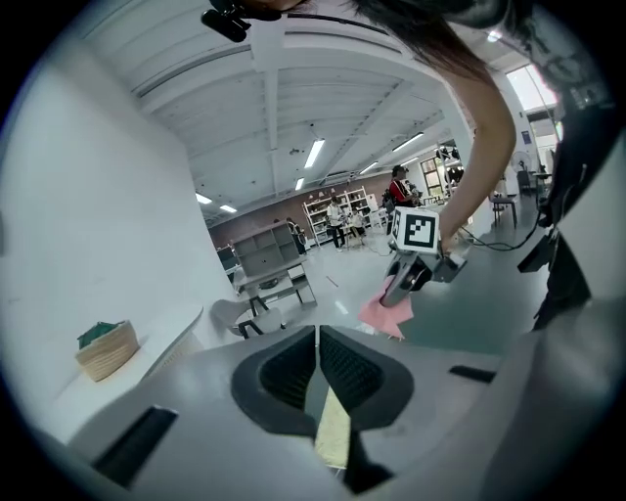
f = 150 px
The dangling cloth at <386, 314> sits 0.28 metres from the camera.
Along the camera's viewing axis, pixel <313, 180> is 4.15 metres out.
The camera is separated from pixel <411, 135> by 2.97 metres.
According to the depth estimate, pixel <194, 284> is 1.06 metres from the camera.
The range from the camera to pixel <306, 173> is 3.97 metres.
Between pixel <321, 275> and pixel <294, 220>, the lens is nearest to pixel <321, 275>.
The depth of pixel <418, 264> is 0.23 metres.
